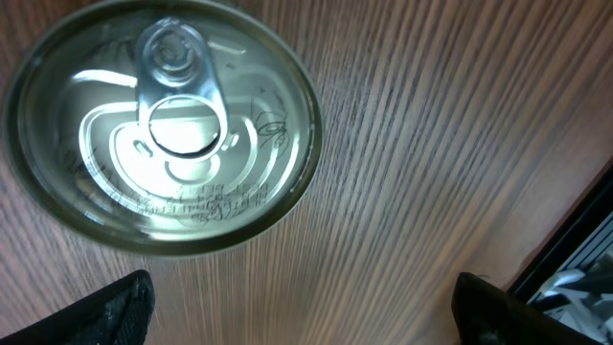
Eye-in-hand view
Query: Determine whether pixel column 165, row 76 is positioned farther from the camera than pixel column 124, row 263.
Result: No
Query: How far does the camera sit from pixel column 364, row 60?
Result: 0.118 m
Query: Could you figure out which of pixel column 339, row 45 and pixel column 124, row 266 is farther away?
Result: Pixel column 124, row 266
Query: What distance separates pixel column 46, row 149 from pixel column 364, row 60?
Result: 0.113 m
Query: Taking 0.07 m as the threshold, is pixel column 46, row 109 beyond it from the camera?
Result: Yes
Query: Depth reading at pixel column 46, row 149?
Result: 0.098 m
